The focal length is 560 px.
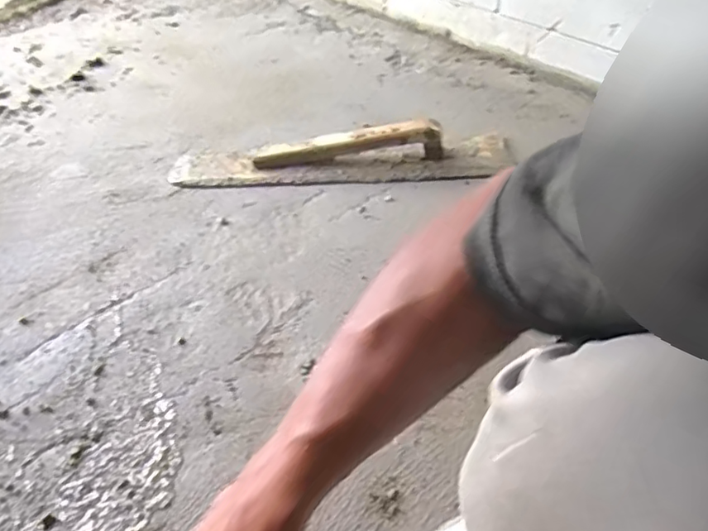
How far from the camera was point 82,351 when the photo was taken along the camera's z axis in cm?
73.1

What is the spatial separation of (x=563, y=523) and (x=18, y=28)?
1663 mm

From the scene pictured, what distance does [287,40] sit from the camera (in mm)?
1319

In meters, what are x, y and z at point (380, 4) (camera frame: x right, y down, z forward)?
(0.066, -0.640, 1.360)

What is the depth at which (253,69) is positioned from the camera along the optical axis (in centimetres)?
121.7

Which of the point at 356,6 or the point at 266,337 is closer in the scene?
the point at 266,337

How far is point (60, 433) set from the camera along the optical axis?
65.2cm

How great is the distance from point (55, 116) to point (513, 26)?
952mm

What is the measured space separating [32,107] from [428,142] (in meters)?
0.81

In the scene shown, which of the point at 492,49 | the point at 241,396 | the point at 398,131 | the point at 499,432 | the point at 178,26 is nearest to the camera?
the point at 499,432

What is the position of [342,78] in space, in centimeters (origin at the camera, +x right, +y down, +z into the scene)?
(-2.6, -40.6, 120.9)

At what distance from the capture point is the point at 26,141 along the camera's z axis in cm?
104.7

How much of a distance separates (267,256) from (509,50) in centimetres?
73.5

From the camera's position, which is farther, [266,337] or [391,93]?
[391,93]

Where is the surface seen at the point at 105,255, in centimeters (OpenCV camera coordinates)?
(-38.0, -1.6, 84.9)

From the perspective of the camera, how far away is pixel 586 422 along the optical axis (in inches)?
6.73

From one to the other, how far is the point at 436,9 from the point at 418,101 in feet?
0.92

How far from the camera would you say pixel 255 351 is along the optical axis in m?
0.73

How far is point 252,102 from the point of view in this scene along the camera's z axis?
1142 millimetres

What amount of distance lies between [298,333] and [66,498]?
1.055 feet

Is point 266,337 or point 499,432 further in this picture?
point 266,337

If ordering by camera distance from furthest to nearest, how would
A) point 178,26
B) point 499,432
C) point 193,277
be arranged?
1. point 178,26
2. point 193,277
3. point 499,432

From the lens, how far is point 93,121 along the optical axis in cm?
109.4
